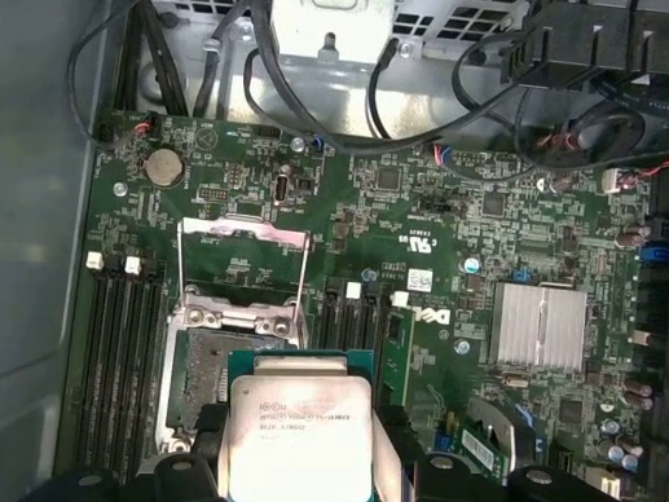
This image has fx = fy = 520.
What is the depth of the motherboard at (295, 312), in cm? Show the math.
Actual size: about 30.5 cm
Edges: (77, 290), (639, 347)
Size in pixels = sqrt((639 - 77)^2 + (347 - 290)^2) = 565 px
Depth = focal length * actual size / size in pixels = 520 * 30.5 / 565 = 28.1 cm
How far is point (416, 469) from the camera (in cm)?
10.9
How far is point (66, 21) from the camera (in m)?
0.237
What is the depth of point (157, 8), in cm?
29.3
